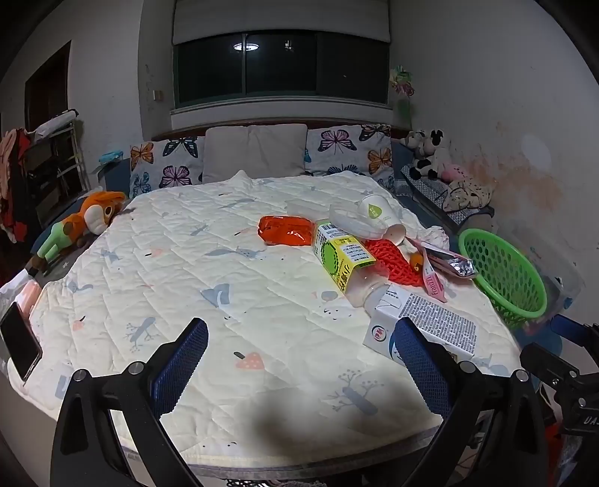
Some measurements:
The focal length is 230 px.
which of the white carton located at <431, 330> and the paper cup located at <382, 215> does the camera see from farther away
the paper cup
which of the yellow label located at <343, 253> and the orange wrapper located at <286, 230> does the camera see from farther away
the orange wrapper
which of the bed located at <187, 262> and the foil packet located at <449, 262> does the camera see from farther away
the bed
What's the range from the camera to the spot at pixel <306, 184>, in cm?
63.0 centimetres
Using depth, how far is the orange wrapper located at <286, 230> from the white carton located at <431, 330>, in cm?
27.7 centimetres
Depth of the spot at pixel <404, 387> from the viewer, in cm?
18.7 centimetres
